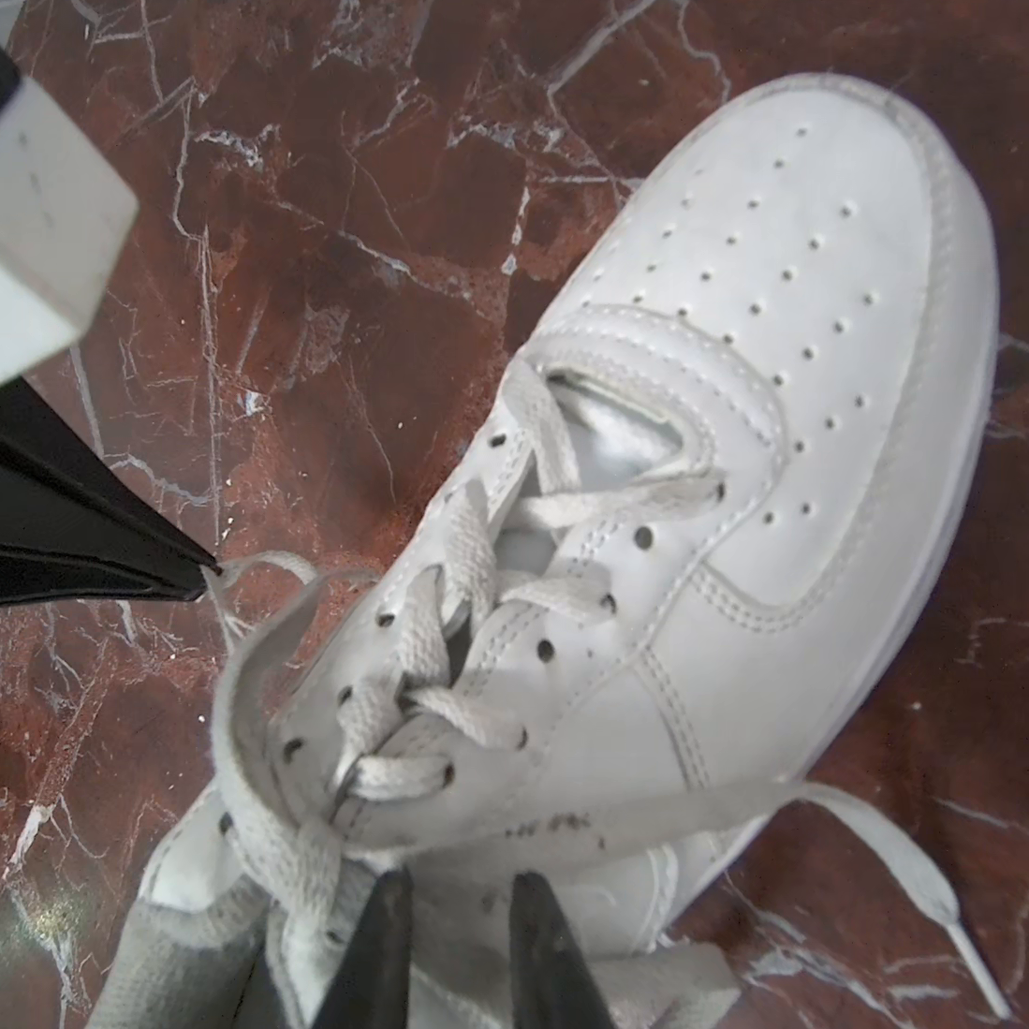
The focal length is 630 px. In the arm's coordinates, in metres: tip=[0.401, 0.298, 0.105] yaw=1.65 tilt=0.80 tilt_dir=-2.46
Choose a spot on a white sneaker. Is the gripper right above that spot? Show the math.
White sneaker: at (641, 610)
Going straight down, the gripper lands at: (458, 893)
Error right in the picture ≈ 0.025 m
Error up in the picture ≈ 0.040 m
Picture right, in the arm's axes = (cos(yaw), sin(yaw)) = (cos(1.65), sin(1.65)) = (-0.079, 0.997)
Picture up, in the arm's axes = (-sin(yaw), cos(yaw)) = (-0.997, -0.079)
Move = error right * picture right + error up * picture up = 0.025 * (-0.079, 0.997) + 0.040 * (-0.997, -0.079) = (-0.042, 0.022) m
Goal = tip + move = (0.401, 0.298) + (-0.042, 0.022) = (0.359, 0.320) m
Distance to move = sqrt((-0.042)^2 + 0.022^2) = 0.047 m
Lined up (within 0.02 m)? 0.047 >= 0.02, so no
